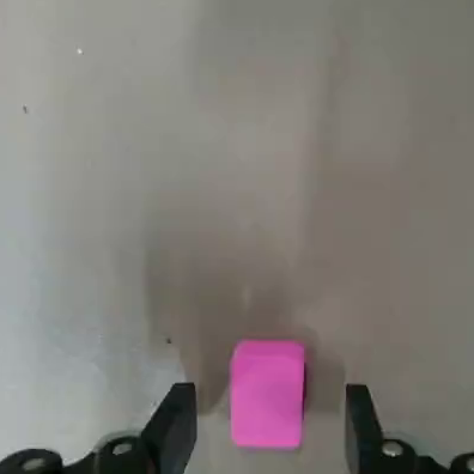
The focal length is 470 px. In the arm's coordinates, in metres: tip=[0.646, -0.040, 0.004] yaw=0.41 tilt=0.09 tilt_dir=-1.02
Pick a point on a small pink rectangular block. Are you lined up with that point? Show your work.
Small pink rectangular block: pixel (266, 368)
Going straight down, the gripper lands at: (271, 405)
Error right in the image ≈ 0.000 m
Error up in the image ≈ 0.017 m
Image right, in the arm's axes = (cos(yaw), sin(yaw)) = (cos(0.41), sin(0.41)) = (0.917, 0.399)
Image up, in the arm's axes = (-sin(yaw), cos(yaw)) = (-0.399, 0.917)
Move = error right * image right + error up * image up = 0.000 * (0.917, 0.399) + 0.017 * (-0.399, 0.917) = (-0.007, 0.016) m
Goal = tip + move = (0.646, -0.040) + (-0.007, 0.016) = (0.639, -0.024) m
Distance to move = sqrt((-0.007)^2 + 0.016^2) = 0.017 m
Lined up (within 0.02 m)? 0.017 < 0.02, so yes
